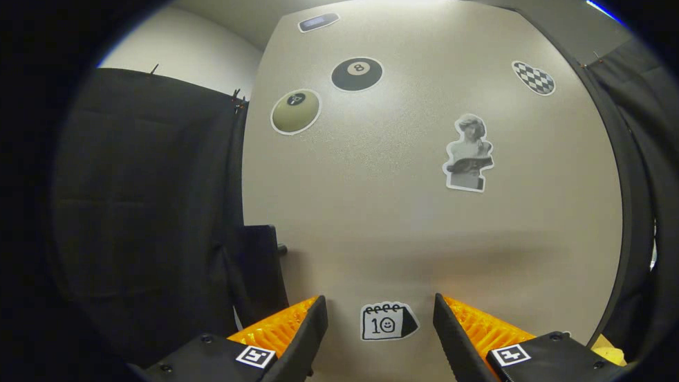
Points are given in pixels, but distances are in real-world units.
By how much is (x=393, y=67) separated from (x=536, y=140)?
0.161 metres

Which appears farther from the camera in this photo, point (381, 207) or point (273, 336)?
point (381, 207)

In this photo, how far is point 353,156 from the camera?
0.178 m

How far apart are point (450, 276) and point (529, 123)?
0.578 ft

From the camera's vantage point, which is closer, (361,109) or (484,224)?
(484,224)

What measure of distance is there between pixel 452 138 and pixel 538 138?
9.1 cm

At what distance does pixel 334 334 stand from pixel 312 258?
81 mm

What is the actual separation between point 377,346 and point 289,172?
0.188m

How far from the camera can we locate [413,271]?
149 millimetres

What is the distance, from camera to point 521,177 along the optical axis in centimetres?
13.7

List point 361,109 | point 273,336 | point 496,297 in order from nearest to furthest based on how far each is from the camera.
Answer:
point 273,336
point 496,297
point 361,109

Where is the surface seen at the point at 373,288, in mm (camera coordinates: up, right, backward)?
(-86, 24, -154)

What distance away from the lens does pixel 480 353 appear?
56mm

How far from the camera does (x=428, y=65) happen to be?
0.586 feet

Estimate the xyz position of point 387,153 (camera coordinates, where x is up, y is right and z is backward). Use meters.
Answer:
(0.035, 0.038, -0.171)

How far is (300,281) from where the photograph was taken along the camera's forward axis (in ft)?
0.562

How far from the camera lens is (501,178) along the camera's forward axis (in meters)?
0.142

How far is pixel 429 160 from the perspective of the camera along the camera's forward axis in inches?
6.34

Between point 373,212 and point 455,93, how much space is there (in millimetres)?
146

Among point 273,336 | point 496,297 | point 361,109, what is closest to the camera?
point 273,336

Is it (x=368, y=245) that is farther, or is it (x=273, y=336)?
(x=368, y=245)

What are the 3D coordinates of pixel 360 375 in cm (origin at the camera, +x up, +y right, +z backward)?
(-19.7, 0.9, -14.0)

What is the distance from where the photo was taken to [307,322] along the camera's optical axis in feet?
0.344
